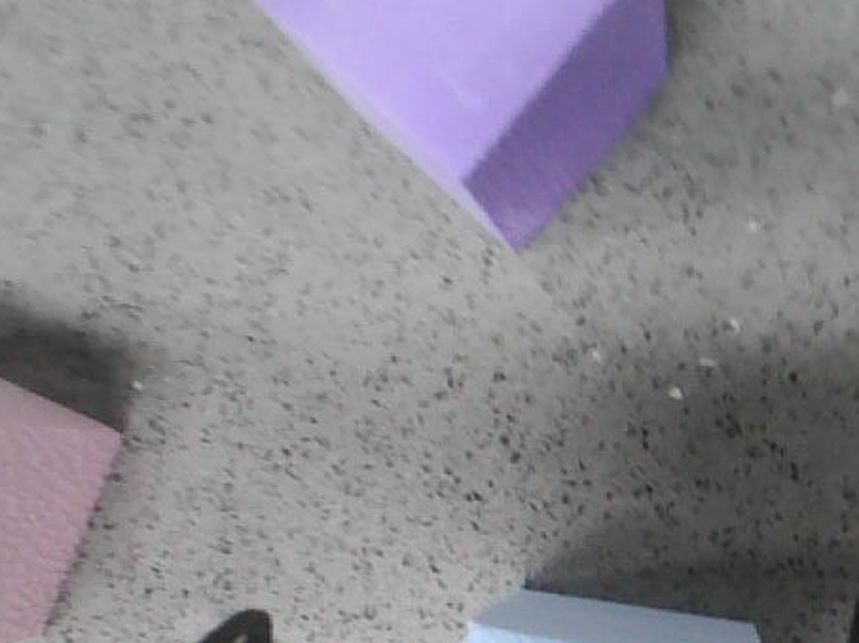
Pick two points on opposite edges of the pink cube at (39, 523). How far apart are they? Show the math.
Real span ≈ 6.3 cm
Endpoints: (39, 399), (39, 632)
Span in the image = 632 − 399 = 233 px
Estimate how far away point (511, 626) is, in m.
0.183
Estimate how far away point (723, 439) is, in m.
0.234
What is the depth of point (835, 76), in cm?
23.6
